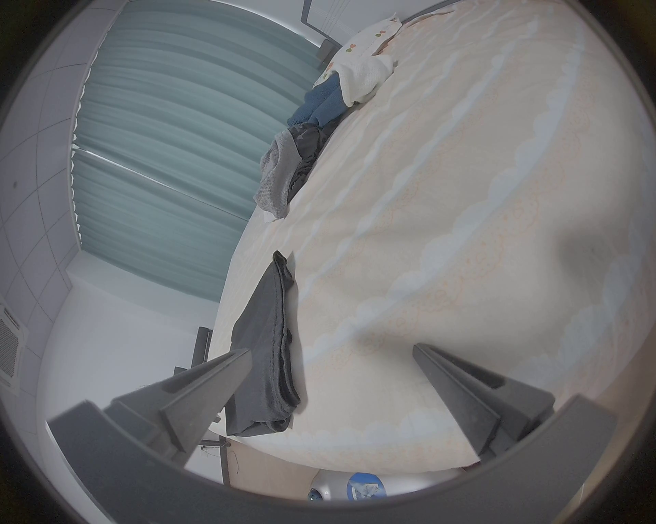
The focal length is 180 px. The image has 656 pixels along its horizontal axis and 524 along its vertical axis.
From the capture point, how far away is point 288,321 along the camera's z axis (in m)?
0.21

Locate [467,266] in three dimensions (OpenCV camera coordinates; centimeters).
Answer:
(7.1, 0.2, 7.6)

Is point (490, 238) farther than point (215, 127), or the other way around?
point (215, 127)

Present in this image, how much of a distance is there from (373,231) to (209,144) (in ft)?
5.86

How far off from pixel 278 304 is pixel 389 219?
0.545ft

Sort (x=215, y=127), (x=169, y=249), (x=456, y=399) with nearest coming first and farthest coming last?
(x=456, y=399), (x=215, y=127), (x=169, y=249)

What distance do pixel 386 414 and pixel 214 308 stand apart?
3.04m

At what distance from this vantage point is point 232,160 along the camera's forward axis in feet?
4.38

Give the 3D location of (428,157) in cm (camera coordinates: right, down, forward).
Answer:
(8.1, -8.4, 11.8)

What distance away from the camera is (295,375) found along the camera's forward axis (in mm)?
161

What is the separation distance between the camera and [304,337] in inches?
6.88

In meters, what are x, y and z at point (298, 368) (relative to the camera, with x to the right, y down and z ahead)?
(-0.029, 0.107, 0.162)

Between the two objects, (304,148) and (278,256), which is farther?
(304,148)

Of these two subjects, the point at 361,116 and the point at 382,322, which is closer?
the point at 382,322

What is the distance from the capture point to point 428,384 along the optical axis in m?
0.07

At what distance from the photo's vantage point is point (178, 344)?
1907mm

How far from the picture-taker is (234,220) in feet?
5.70

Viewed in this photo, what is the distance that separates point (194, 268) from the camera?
2.02 metres

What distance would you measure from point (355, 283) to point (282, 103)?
1.67m

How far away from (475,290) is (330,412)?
129 mm

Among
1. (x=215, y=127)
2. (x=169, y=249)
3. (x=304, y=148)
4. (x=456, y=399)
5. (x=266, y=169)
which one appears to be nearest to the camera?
(x=456, y=399)

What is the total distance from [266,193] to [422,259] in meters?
0.36

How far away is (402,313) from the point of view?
98mm
